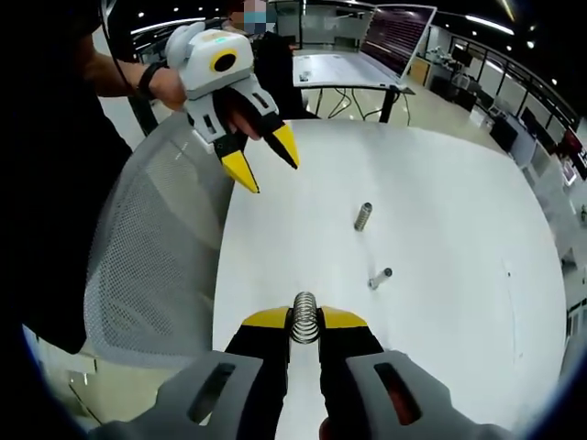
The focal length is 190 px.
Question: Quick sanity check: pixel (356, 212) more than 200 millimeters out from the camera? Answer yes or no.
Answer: Yes

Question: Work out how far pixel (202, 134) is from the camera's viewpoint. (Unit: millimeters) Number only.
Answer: 162

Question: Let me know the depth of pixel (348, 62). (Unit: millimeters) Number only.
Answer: 415

